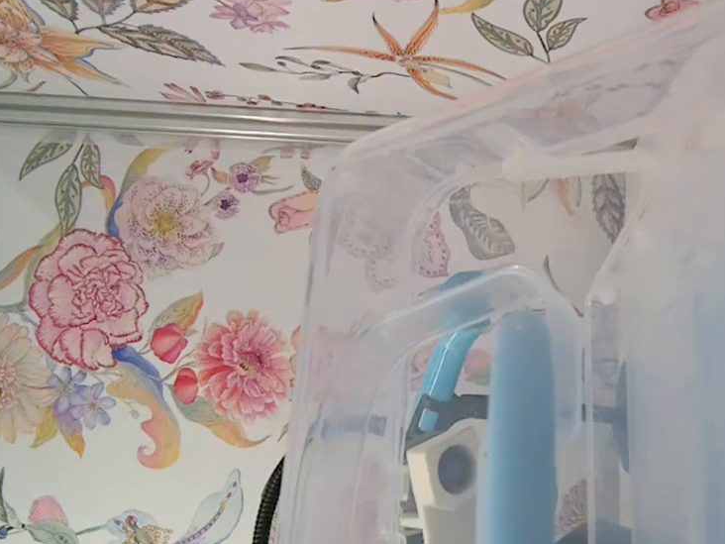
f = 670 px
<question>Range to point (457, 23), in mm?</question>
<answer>About 645 millimeters</answer>
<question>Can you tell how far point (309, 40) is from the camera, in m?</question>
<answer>About 0.727 meters</answer>
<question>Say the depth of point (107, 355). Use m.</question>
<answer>About 0.926 meters</answer>
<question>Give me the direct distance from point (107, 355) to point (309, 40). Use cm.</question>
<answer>About 46.0 centimeters</answer>
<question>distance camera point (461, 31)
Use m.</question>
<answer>About 0.660 meters</answer>
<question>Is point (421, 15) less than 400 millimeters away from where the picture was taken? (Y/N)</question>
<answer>N</answer>
